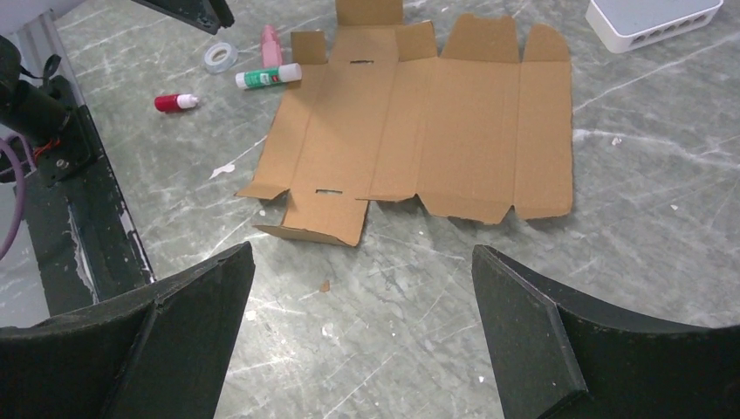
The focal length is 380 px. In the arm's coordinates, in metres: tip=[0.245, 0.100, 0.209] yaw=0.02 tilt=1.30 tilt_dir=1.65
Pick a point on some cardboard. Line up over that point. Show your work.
Cardboard: at (404, 122)
Going straight down, the gripper lands at: (418, 323)
Gap right in the picture ≈ -0.005 m
Gap up in the picture ≈ 0.211 m
Picture right, in the arm's axes = (cos(yaw), sin(yaw)) = (cos(0.02), sin(0.02)) = (1.000, 0.020)
Picture up, in the arm's axes = (-sin(yaw), cos(yaw)) = (-0.020, 1.000)
Move = gap right × picture right + gap up × picture up = -0.005 × (1.000, 0.020) + 0.211 × (-0.020, 1.000) = (-0.009, 0.211) m
New position = tip + move = (0.245, 0.100) + (-0.009, 0.211) = (0.236, 0.311) m
Distance to move = √((-0.009)² + 0.211²) = 0.211 m
Lined up before moving (within 0.02 m)? 0.211 ≥ 0.02, so no
